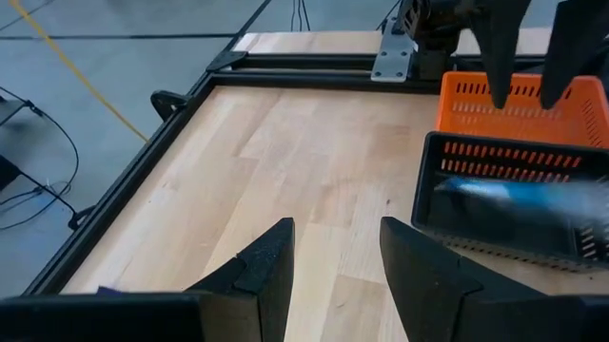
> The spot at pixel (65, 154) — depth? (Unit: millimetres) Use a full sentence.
The spot at pixel (65, 154) appears at a camera distance of 1966mm.
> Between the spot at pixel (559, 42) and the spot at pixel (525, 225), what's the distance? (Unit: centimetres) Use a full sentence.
The direct distance between the spot at pixel (559, 42) and the spot at pixel (525, 225) works out to 16.6cm.
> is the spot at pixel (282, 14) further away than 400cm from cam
No
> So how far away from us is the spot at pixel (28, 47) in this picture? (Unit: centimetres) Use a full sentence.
From the viewpoint of this photo, the spot at pixel (28, 47) is 327.7cm away.
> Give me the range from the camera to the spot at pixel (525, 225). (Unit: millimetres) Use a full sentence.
From where the picture was taken, the spot at pixel (525, 225) is about 290mm away.
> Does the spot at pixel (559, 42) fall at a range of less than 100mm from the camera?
No
